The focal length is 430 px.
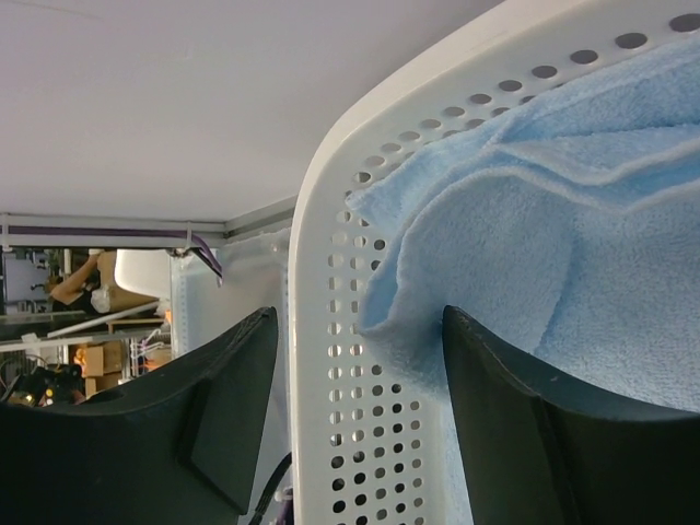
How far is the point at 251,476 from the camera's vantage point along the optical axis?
11.5 cm

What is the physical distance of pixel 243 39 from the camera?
147 millimetres

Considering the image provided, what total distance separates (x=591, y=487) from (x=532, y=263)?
0.116 metres

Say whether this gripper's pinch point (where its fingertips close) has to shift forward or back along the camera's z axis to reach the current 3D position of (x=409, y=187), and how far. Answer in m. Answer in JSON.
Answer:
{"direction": "forward", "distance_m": 0.039}

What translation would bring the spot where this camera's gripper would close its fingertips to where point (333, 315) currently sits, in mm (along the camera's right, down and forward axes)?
(-13, 8, 75)

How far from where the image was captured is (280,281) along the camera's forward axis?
1.366 ft

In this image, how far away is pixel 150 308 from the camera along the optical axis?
10.328ft

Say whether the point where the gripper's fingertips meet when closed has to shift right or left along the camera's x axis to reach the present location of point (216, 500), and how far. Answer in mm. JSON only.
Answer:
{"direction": "left", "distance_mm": 30}

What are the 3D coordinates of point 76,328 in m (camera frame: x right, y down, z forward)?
(-1.932, 0.452, 2.920)

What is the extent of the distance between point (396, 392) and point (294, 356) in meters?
0.065

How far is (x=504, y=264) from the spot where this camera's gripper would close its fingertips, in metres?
0.060

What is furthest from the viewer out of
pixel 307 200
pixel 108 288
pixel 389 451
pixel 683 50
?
pixel 108 288

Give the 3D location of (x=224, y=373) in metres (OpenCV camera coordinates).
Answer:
(-0.028, 0.024, 0.092)

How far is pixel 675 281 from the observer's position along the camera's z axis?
0.136 m

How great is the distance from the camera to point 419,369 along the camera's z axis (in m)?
0.160

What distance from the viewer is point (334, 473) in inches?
8.75

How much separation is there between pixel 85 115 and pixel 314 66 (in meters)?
0.118

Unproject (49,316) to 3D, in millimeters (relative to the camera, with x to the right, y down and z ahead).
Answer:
(-2378, 415, 3283)

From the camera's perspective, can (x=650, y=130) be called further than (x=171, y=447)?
Yes

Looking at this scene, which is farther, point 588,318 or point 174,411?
point 588,318

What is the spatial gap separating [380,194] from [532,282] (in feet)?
0.253

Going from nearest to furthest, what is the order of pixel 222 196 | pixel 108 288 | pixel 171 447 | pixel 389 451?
pixel 171 447
pixel 389 451
pixel 222 196
pixel 108 288

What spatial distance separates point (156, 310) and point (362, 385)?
130.72 inches

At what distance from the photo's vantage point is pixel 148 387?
0.257ft

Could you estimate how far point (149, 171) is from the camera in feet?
0.978

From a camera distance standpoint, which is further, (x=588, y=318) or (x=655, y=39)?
(x=588, y=318)

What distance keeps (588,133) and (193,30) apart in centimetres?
13.2
